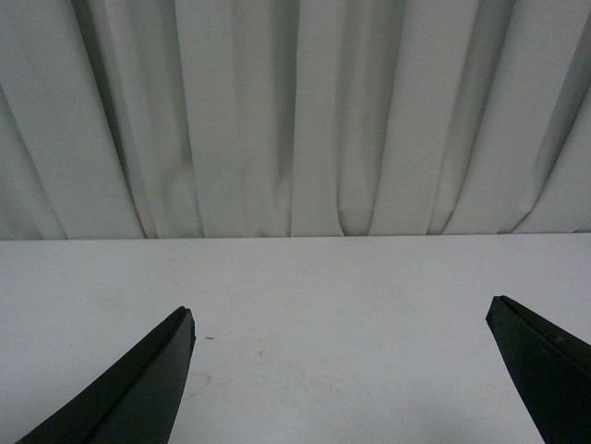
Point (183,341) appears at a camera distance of 0.09m.
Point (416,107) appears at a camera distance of 0.47m.
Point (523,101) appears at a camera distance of 0.46m.
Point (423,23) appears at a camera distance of 0.41m.
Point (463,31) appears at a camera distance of 0.42m.
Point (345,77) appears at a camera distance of 0.47m.
